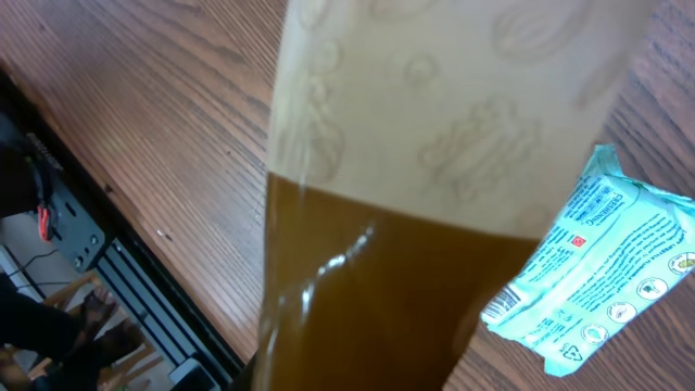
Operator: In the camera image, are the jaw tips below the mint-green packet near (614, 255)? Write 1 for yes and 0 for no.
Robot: 1
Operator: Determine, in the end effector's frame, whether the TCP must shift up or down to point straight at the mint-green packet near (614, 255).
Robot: down
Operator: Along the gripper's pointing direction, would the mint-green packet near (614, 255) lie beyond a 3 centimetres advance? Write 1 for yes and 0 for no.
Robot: 1
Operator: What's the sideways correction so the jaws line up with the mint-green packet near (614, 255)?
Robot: 13.0 centimetres to the right
